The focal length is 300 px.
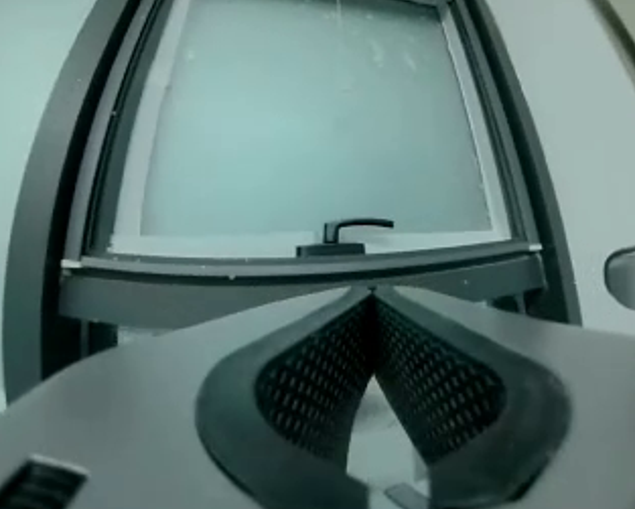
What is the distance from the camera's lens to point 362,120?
59.7cm

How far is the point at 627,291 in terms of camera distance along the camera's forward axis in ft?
0.34

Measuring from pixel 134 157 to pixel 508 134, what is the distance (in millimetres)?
762

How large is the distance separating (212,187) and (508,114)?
64.8 centimetres

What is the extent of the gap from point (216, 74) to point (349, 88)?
29.6 centimetres

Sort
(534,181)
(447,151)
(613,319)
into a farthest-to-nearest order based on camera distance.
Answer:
1. (447,151)
2. (534,181)
3. (613,319)

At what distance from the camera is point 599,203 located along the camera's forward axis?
16.24 inches

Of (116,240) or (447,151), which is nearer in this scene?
(116,240)

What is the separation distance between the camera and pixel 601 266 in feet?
1.42

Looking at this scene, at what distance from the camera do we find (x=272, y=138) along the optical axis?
0.57 m

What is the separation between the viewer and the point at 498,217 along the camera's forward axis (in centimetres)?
58.8

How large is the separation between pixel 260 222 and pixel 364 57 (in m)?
0.46

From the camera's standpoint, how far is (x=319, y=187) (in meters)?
0.57

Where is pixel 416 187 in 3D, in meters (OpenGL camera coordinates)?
(0.203, 0.131, -0.598)

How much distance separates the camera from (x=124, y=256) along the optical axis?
454 mm

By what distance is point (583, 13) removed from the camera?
1.037 ft

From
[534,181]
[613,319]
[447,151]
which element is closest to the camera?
[613,319]

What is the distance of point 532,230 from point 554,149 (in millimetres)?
180

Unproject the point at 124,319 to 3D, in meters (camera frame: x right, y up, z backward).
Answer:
(-0.277, -0.107, -0.442)

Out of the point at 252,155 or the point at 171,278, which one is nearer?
the point at 171,278

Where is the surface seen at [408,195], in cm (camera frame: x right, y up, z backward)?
(18.3, 11.3, -59.3)

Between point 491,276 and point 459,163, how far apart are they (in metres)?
0.27
